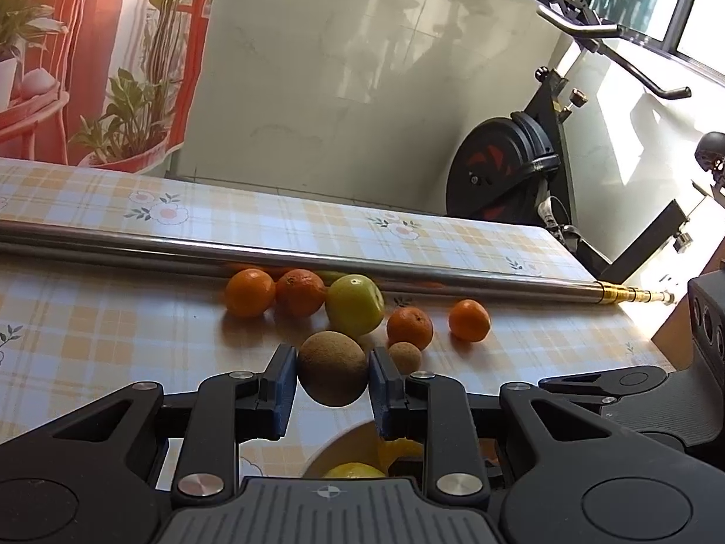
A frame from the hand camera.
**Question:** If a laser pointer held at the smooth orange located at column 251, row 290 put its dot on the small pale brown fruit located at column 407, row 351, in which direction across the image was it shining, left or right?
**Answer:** right

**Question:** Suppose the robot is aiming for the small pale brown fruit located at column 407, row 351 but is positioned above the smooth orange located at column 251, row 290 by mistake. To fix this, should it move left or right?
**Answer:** right

